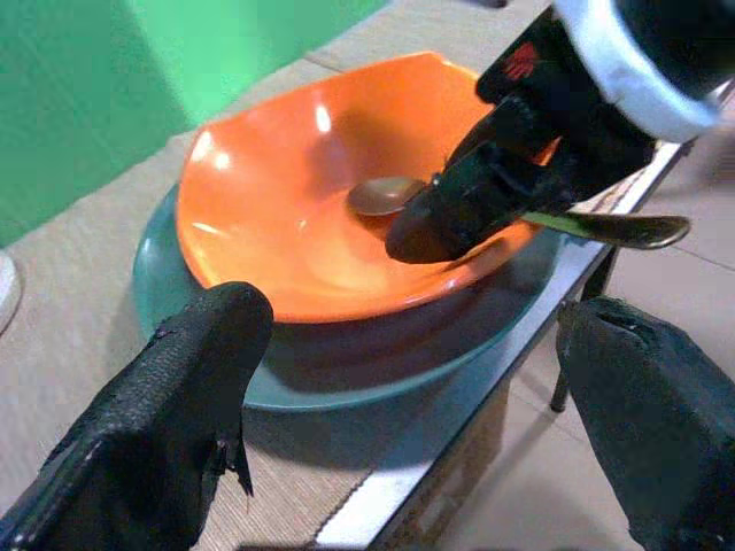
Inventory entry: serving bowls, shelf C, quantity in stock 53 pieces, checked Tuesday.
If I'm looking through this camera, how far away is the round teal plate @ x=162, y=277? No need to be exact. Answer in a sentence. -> It's roughly 25 cm from the lens.
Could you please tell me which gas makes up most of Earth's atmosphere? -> Nitrogen
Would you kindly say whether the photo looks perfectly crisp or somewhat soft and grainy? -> Somewhat soft and grainy
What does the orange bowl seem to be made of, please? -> It seems to be made of smooth, glossy plastic or a similar material.
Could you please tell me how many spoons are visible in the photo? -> One spoon
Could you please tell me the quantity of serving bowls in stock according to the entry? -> The entry lists 53 pieces in stock.
